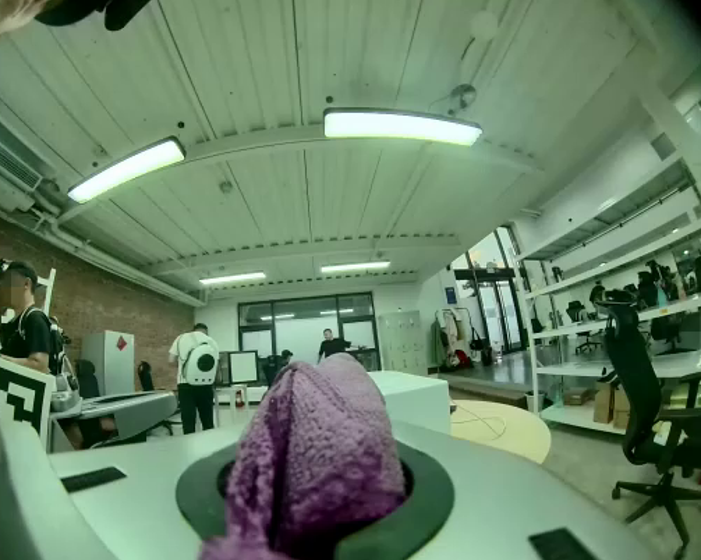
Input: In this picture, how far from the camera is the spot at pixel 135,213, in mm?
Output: Approximately 1812 mm.
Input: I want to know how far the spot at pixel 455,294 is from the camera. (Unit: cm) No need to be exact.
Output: Approximately 539 cm.
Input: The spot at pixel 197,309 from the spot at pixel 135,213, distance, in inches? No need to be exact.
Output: Approximately 135 in.
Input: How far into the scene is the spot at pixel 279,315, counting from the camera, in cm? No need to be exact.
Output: Approximately 502 cm.
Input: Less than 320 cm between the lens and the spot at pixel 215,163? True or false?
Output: True.
